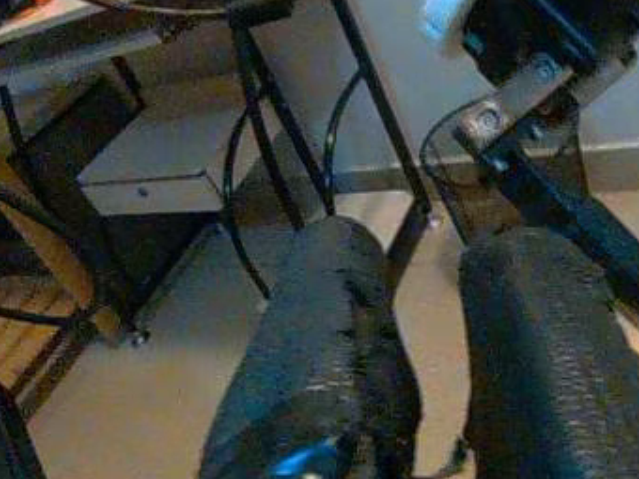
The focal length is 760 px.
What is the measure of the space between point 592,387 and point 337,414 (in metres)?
0.021

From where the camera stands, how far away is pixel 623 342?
0.070m

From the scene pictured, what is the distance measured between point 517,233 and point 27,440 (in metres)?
0.919

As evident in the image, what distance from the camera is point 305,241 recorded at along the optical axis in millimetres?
94

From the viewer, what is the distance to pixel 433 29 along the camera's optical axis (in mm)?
205

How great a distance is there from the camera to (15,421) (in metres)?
0.920

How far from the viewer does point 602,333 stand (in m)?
0.069

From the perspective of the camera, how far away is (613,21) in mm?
190

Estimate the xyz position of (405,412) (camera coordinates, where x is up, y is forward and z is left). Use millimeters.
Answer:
(-15, 68, -7)

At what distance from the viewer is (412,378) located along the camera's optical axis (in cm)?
7.5

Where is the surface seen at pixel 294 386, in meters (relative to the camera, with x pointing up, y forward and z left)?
(-0.012, 0.065, 0.002)

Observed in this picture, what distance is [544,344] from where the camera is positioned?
68 millimetres

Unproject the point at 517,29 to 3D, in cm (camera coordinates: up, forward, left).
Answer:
(5.7, 20.1, -5.3)

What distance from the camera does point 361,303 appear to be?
0.256 ft
